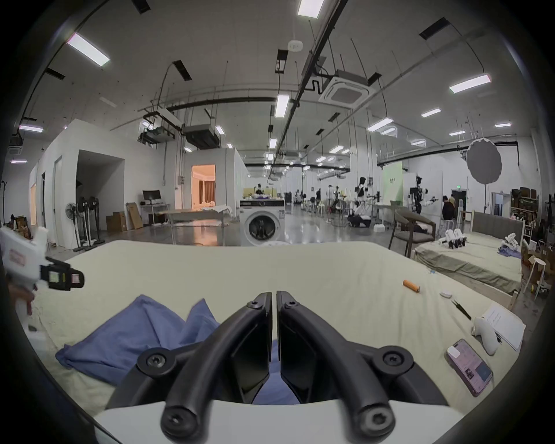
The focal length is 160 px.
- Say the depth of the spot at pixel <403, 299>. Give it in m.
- 0.38 metres.
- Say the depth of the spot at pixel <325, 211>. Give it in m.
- 8.19 metres.
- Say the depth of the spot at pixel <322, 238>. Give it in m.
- 3.54 metres.
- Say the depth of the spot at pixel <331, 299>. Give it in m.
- 0.44 metres.
